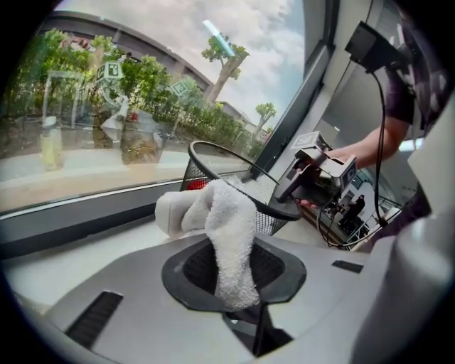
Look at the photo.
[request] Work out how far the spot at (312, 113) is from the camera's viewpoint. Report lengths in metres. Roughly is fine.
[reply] 1.35 metres.
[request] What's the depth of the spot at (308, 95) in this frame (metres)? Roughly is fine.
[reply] 0.72 metres.
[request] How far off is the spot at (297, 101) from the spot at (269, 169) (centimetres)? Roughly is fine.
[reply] 120 centimetres.
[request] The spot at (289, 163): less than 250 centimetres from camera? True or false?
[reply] True.
